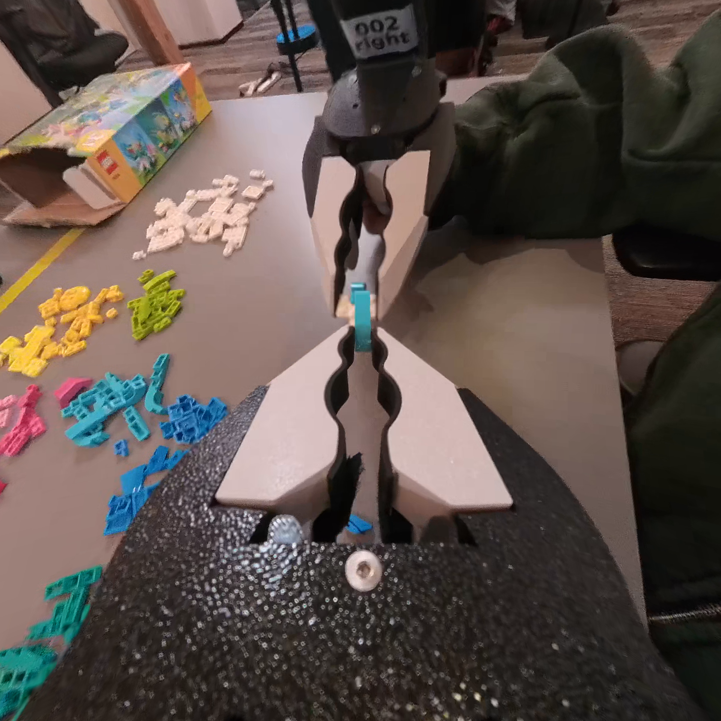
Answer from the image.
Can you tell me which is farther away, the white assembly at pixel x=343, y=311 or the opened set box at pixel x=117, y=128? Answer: the opened set box
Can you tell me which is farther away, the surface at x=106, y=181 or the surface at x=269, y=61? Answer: the surface at x=269, y=61
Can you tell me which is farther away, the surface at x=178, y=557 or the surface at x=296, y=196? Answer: the surface at x=296, y=196
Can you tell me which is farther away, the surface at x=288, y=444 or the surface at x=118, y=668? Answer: the surface at x=288, y=444
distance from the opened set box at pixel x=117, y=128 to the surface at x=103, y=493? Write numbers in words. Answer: seventeen inches
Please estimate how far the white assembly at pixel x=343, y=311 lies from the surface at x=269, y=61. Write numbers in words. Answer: one hundred forty-four inches
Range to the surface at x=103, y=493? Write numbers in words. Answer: eight inches
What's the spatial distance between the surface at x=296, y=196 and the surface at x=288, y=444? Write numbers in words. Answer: fourteen inches
